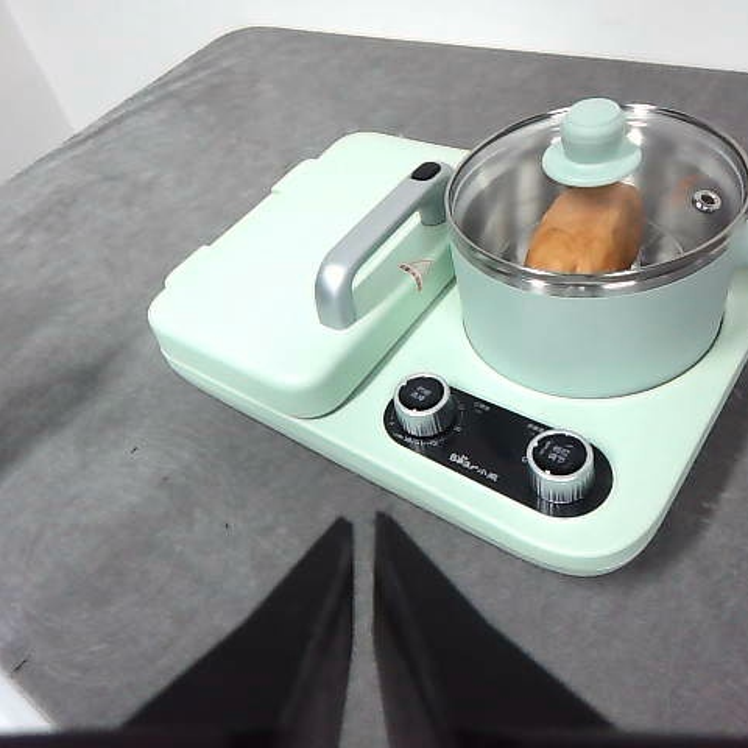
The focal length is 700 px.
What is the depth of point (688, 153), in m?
0.382
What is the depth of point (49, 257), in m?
0.723
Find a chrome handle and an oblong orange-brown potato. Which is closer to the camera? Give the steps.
Chrome handle: at (368, 251), depth ≈ 42.2 cm
Oblong orange-brown potato: at (586, 229), depth ≈ 37.1 cm
Comparison: 37.1 < 42.2
Answer: oblong orange-brown potato
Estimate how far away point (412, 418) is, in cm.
39.4
